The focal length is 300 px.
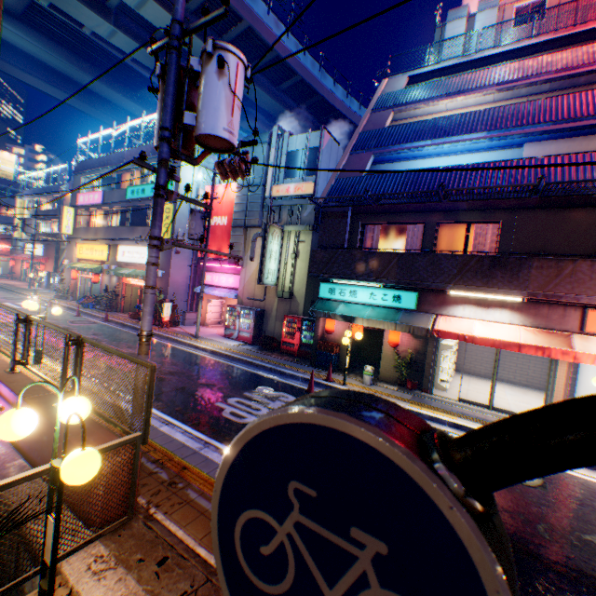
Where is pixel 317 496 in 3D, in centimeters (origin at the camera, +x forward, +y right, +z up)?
(52, 3, -35)

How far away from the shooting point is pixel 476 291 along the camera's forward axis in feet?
32.7

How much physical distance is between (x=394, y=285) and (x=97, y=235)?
83.8 ft

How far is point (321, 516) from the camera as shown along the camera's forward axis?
1.68 ft

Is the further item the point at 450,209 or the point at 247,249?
the point at 247,249

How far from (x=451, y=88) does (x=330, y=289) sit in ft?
38.3

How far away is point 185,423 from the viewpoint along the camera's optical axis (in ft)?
25.3

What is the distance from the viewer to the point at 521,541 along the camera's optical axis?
5.05 m

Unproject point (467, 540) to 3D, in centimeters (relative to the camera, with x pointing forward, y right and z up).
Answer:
(40, 23, -33)

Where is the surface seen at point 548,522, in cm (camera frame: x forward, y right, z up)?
(559, 469, -422)

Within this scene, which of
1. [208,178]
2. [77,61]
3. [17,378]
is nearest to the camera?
[17,378]

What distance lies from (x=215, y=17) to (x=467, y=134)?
11.1 meters

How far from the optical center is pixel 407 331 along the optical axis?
37.1 ft

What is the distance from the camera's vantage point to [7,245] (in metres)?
50.2

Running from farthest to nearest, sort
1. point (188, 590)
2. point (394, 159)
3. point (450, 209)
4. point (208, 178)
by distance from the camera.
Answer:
1. point (208, 178)
2. point (394, 159)
3. point (450, 209)
4. point (188, 590)

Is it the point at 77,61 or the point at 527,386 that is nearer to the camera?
the point at 527,386

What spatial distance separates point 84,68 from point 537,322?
46928 millimetres

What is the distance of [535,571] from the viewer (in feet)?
14.7

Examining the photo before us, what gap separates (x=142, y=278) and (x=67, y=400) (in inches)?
770

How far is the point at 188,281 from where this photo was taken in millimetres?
21500

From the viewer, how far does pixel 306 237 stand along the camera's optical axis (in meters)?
16.8

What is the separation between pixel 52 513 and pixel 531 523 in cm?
747

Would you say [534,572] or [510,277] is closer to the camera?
[534,572]
